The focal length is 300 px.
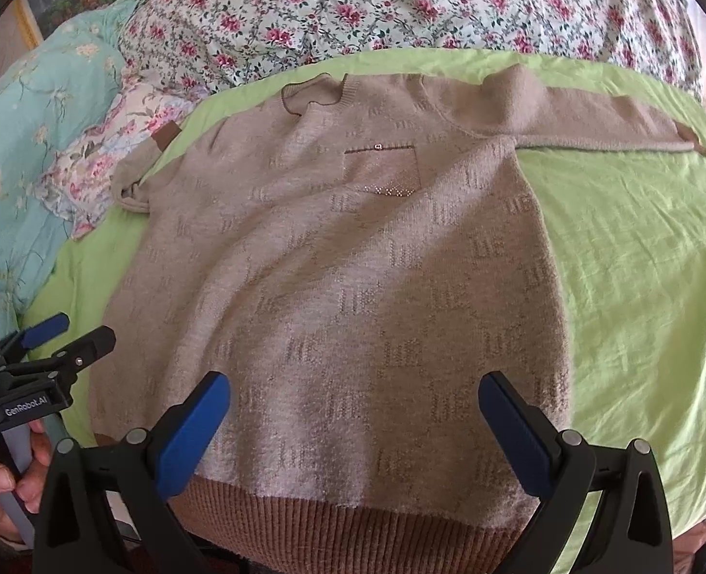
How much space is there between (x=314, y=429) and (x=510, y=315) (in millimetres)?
138

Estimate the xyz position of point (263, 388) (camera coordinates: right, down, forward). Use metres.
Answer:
(-0.058, 0.065, 0.178)

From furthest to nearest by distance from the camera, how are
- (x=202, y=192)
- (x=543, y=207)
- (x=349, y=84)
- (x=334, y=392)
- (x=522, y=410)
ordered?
(x=349, y=84)
(x=202, y=192)
(x=543, y=207)
(x=334, y=392)
(x=522, y=410)

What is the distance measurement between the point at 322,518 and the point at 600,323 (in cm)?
21.1

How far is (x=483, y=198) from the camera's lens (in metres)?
0.221

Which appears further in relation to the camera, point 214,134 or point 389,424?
point 214,134

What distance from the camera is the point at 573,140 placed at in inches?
9.22

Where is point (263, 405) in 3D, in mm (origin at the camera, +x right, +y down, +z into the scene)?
(-57, 75, 172)

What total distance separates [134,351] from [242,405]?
157mm

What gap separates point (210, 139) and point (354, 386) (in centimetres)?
43.8

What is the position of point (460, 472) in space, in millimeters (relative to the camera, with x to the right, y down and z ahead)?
(57, 98, 127)

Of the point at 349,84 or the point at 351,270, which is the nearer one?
the point at 351,270

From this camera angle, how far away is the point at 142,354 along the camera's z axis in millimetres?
230

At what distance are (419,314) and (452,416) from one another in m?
0.071

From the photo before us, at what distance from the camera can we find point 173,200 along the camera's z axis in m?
0.335

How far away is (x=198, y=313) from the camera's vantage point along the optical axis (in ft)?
0.723

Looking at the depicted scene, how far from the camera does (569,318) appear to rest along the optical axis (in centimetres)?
14.9

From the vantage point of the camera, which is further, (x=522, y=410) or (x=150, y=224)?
(x=150, y=224)

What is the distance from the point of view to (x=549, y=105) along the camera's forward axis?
27.3 cm

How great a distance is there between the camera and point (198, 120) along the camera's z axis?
49.1 cm

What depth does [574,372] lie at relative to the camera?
130 millimetres

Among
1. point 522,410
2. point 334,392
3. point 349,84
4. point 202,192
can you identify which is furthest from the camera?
point 349,84

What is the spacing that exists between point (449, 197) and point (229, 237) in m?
0.215
